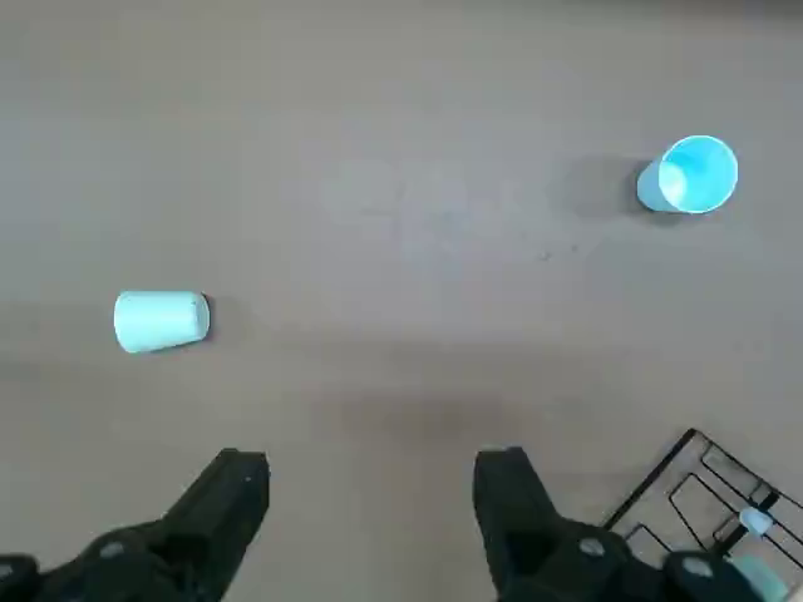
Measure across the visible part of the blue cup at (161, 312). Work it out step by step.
Actual size ≈ 6.5 cm
Edges: (161, 291), (161, 348)
Size in pixels = 348 - 291 = 57 px
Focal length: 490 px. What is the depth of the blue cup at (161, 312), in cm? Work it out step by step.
Distance from the camera = focal length × actual size / size in pixels = 490 × 6.5 / 57 = 55.9 cm
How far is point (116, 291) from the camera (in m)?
0.601
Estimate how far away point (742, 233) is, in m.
0.562
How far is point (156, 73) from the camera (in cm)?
57.3
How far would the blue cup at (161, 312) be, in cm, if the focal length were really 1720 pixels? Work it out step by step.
Distance from the camera = focal length × actual size / size in pixels = 1720 × 6.5 / 57 = 196.1 cm
